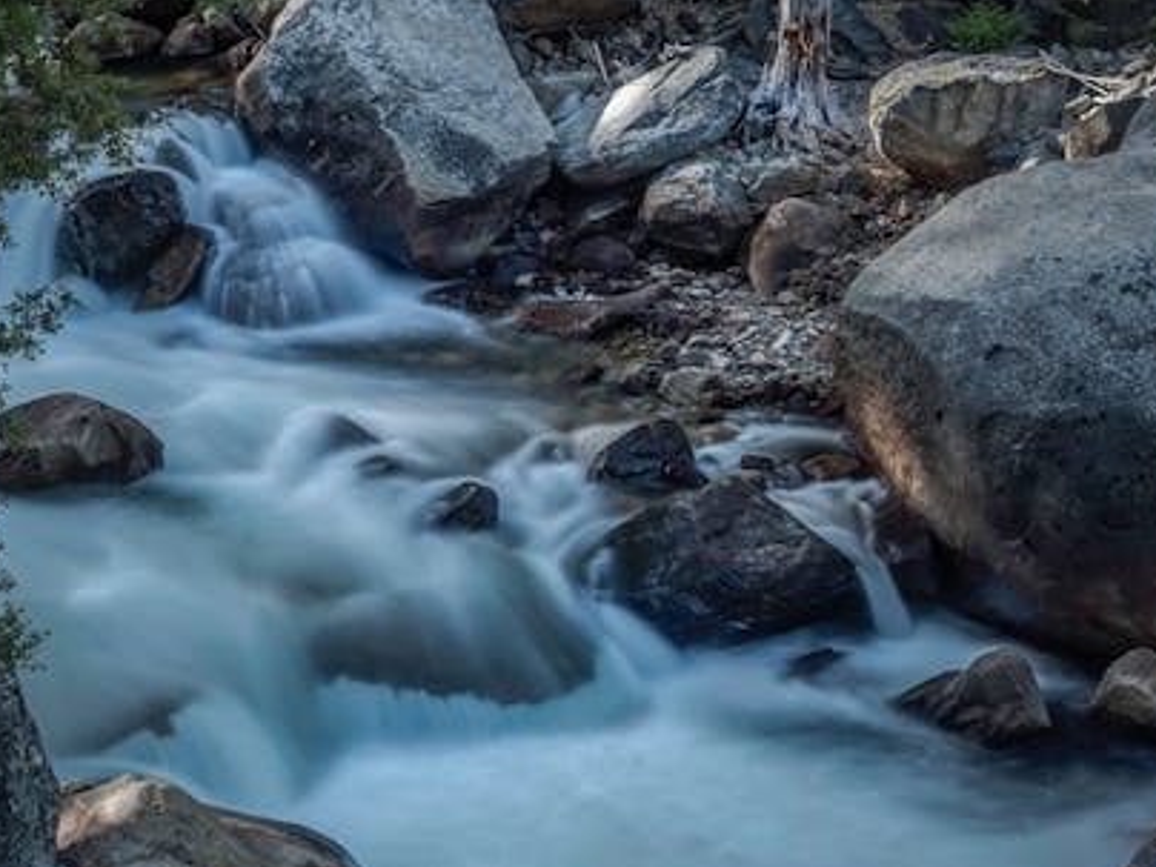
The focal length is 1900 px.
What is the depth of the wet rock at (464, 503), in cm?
856.2
